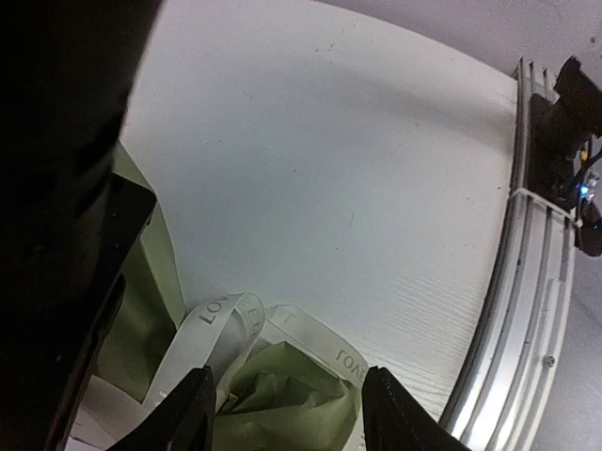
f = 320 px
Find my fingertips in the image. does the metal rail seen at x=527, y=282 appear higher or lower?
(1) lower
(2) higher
2
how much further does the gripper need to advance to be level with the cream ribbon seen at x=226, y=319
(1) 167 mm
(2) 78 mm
2
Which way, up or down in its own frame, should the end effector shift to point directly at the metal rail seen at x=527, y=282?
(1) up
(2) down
2
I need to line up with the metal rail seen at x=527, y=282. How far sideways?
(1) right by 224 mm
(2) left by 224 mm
1
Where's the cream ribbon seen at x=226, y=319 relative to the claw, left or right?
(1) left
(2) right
1
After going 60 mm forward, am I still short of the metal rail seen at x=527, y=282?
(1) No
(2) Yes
2
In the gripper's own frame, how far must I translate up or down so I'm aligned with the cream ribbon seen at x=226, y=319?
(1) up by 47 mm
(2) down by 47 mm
2
